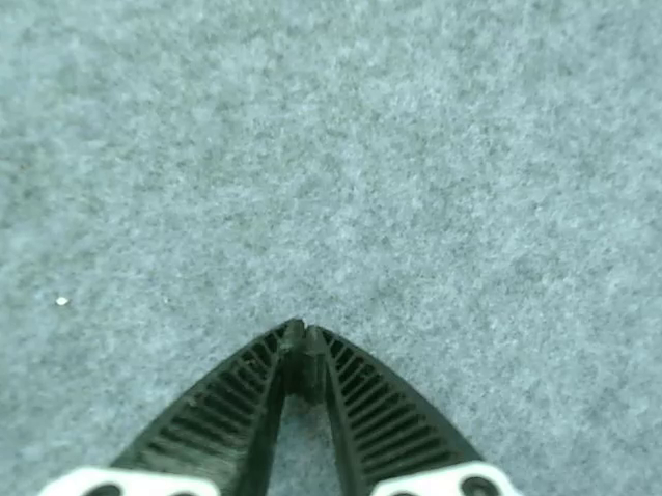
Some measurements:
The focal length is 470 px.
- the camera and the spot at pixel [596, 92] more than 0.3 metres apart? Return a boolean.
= false
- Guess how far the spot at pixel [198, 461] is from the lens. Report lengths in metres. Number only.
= 0.080
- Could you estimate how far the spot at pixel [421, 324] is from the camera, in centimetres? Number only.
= 13.5
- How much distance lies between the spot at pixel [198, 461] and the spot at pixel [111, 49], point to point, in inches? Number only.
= 4.0
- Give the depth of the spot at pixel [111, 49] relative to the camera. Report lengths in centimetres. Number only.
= 12.1
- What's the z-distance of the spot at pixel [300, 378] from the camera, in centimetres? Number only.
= 11.4
